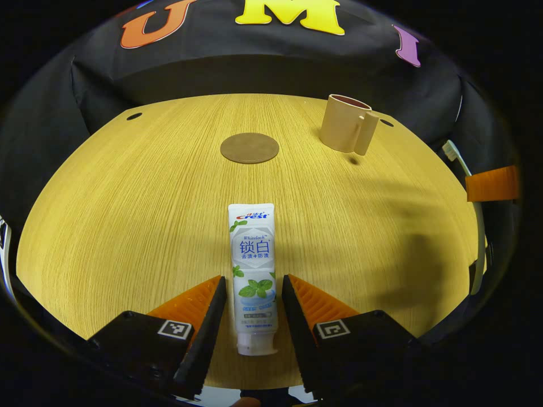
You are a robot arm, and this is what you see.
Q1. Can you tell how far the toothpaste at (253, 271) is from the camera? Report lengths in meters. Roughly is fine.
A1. 0.13 m

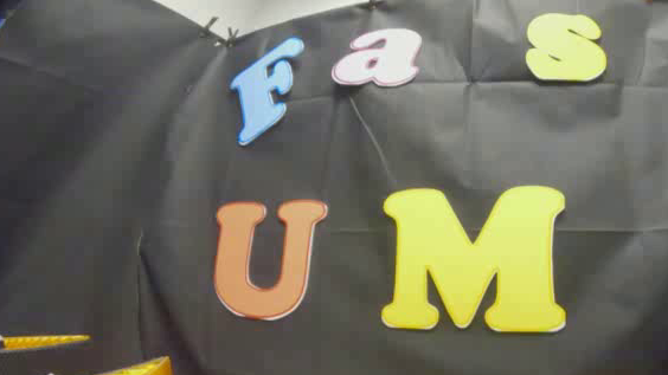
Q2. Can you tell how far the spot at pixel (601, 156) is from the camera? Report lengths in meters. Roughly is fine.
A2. 0.63 m

